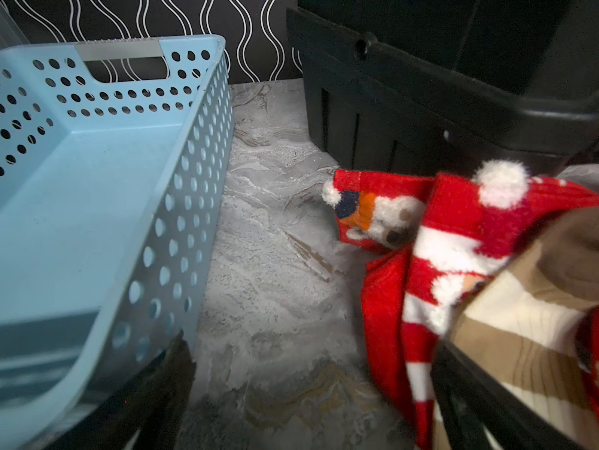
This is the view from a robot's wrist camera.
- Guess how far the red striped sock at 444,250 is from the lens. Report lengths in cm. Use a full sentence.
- The red striped sock at 444,250 lies at roughly 10.6 centimeters from the camera.
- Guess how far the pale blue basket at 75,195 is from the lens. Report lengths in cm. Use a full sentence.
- The pale blue basket at 75,195 lies at roughly 23.9 centimeters from the camera.
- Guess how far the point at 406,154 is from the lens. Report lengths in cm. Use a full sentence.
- The point at 406,154 lies at roughly 14.9 centimeters from the camera.
